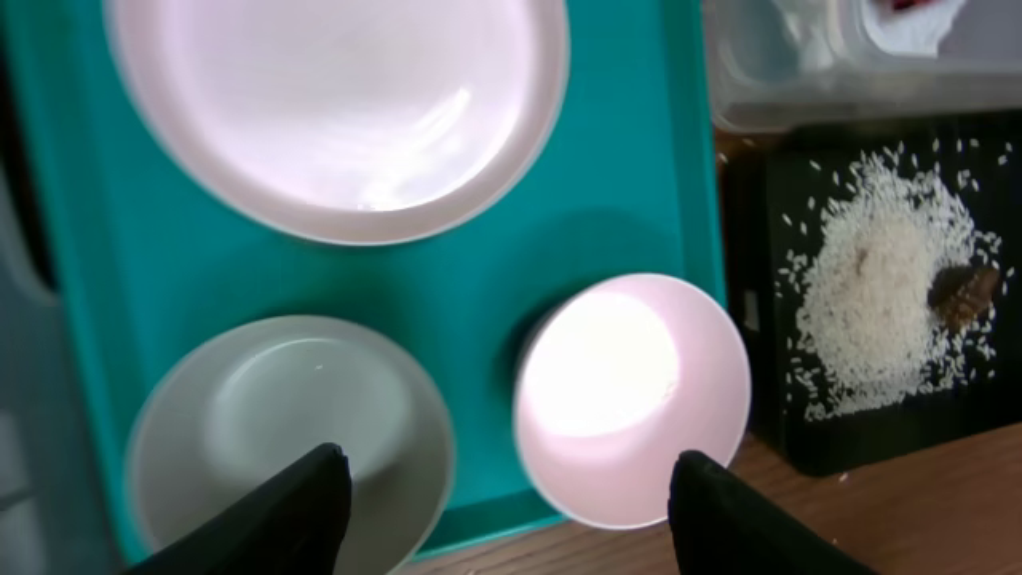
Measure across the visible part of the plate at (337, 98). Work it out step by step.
Actual span ≈ 17.1 cm
Edge pixels: (147, 122), (553, 122)
Span in pixels = 553 − 147 = 406 px
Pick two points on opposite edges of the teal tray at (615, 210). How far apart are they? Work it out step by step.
Actual span ≈ 30.1 cm
Edge pixels: (59, 279), (716, 221)
Span in pixels = √((716 − 59)² + (279 − 221)²) = 660 px
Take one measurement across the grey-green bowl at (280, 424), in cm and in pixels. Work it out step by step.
Actual span ≈ 11.8 cm
Edge pixels: (136, 421), (454, 461)
Span in pixels = √((454 − 136)² + (461 − 421)²) = 321 px
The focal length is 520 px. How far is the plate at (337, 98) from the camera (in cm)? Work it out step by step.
Distance from the camera = focal length × actual span / span in pixels = 520 × 17.1 / 406 = 21.9 cm
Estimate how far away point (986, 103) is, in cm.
27.4
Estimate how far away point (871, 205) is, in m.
0.317
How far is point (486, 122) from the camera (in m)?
0.254
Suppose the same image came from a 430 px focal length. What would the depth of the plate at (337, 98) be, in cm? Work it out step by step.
Distance from the camera = focal length × actual span / span in pixels = 430 × 17.1 / 406 = 18.1 cm
